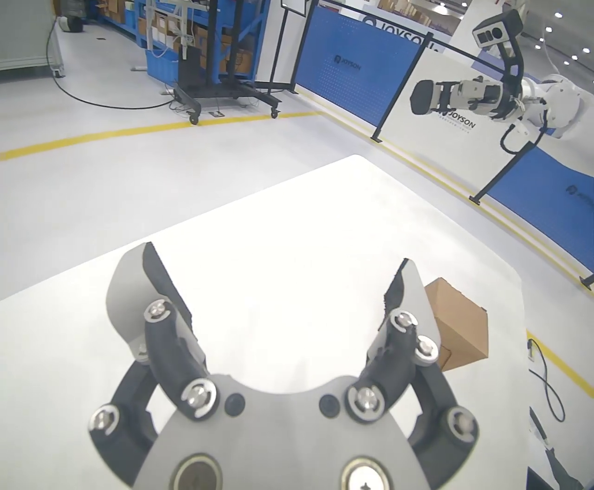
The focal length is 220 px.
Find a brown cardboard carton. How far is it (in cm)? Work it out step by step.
Position in the image: (461, 320)
Edge pixels: (453, 288), (466, 364)
Apparent size = sqrt((466 - 453)^2 + (364 - 288)^2) = 77 px
True size ≈ 10.0 cm
Depth = focal length * true size / apparent size = 220 * 10.0 / 77 = 28.6 cm
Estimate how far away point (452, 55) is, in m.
2.11
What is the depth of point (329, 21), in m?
2.61
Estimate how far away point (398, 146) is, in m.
2.83
